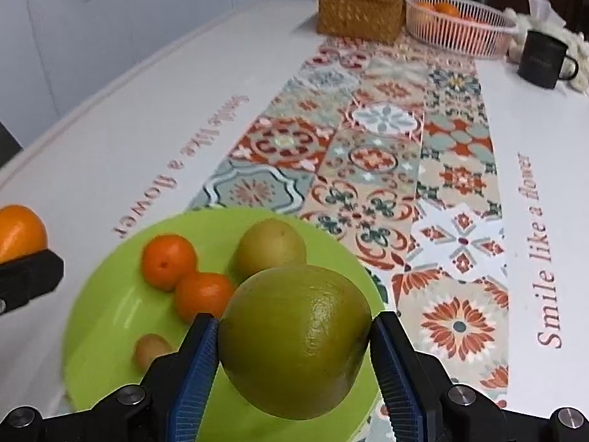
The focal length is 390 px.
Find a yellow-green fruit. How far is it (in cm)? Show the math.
Location: (269, 248)
Endpoints: (233, 257), (300, 236)
Size in the image = √((300 − 233)² + (257 − 236)²) = 70 px
Actual size ≈ 4.8 cm
Depth = focal length × actual size / size in the image = 390 × 4.8 / 70 = 26.7 cm
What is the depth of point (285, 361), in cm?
9.4
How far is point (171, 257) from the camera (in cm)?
25.8
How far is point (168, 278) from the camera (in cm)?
25.7
